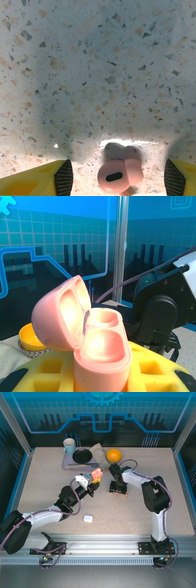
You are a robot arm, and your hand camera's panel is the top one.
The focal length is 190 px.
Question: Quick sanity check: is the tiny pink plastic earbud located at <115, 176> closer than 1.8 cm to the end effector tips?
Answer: yes

